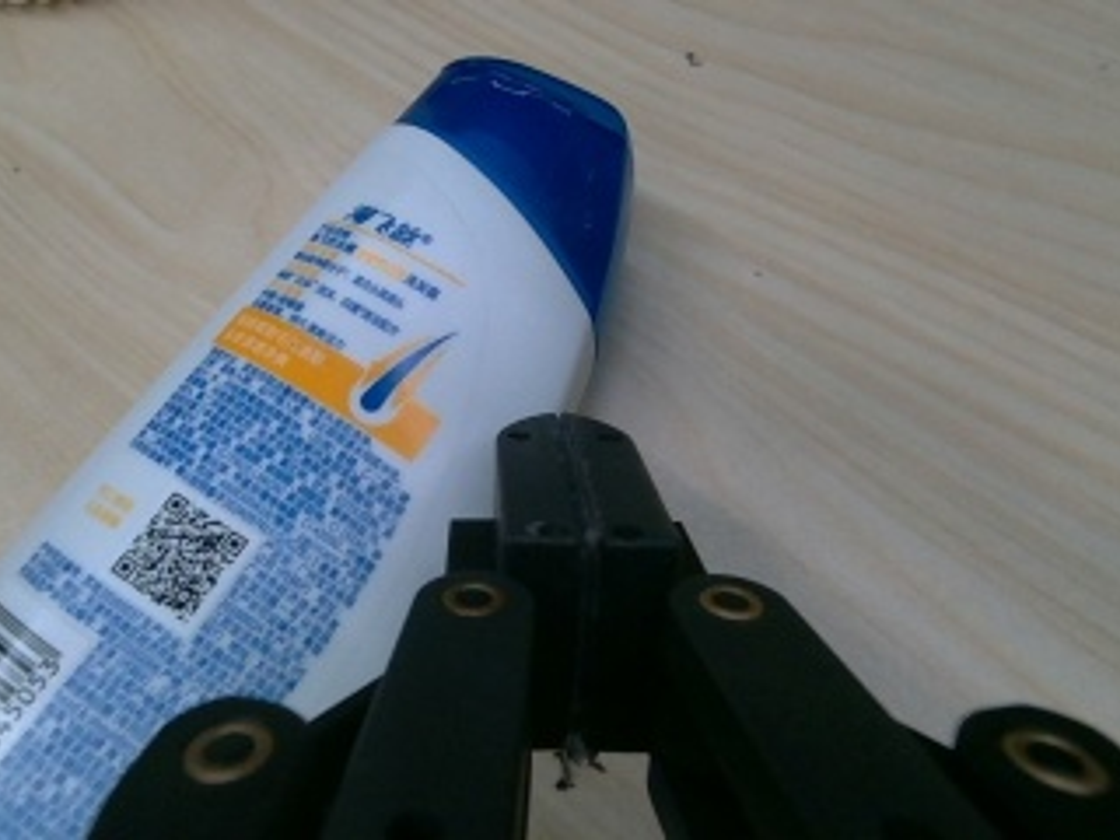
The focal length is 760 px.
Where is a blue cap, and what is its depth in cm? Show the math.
Pixel: (537, 131)
Edge pixels: (456, 63), (625, 235)
Span in the image = √((625 - 456)² + (235 - 63)²) = 241 px
True span ≈ 4.3 cm
Distance from the camera = focal length · true span / span in the image = 760 · 4.3 / 241 = 13.6 cm
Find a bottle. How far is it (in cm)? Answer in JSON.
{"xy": [208, 579], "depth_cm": 9.4}
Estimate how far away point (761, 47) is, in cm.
17.5
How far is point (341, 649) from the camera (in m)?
0.09
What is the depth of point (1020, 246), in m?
0.15
